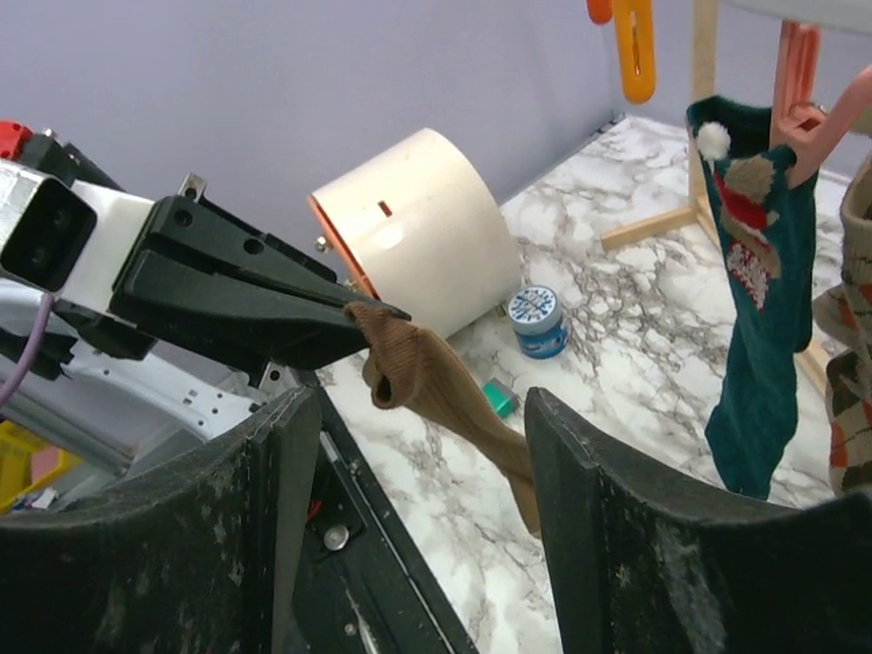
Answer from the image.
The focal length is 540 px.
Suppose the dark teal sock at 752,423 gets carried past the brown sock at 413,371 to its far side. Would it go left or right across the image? left
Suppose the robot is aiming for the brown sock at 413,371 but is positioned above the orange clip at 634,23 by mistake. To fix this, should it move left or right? left
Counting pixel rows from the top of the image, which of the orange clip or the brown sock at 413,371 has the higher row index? the brown sock
